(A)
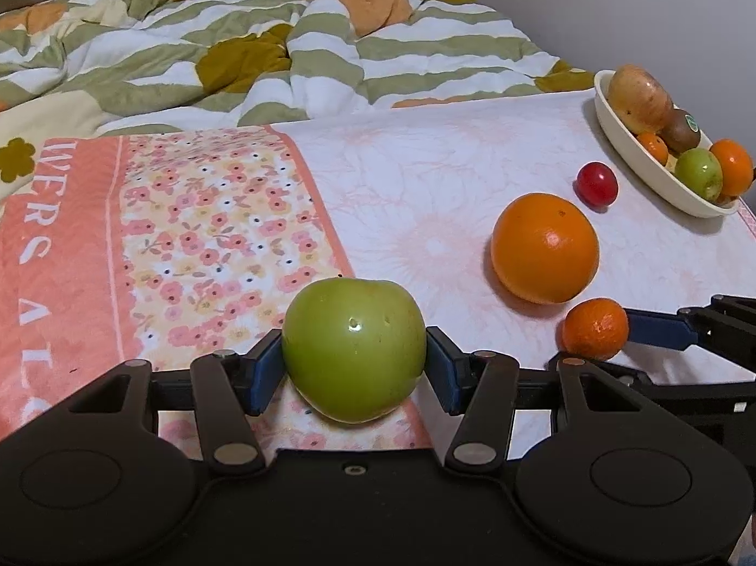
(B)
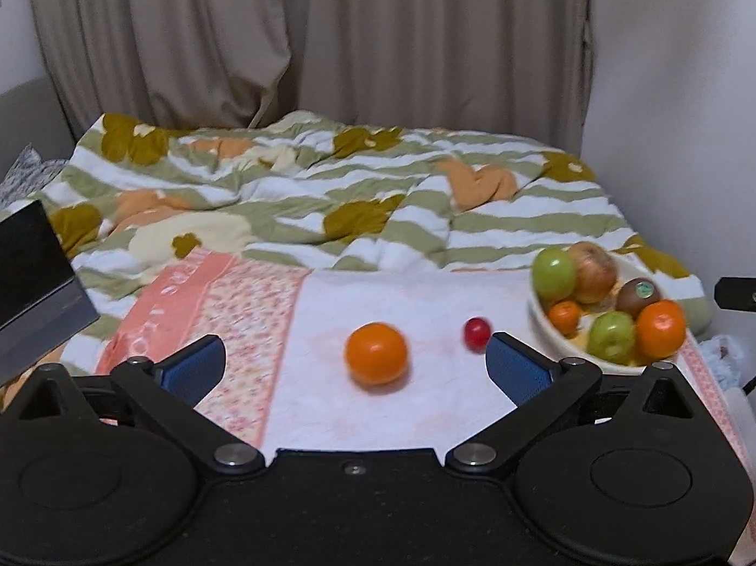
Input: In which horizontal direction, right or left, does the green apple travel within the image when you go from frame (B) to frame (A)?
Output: left
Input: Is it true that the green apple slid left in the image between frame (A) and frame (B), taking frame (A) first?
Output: no
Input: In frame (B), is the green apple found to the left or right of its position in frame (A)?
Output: right
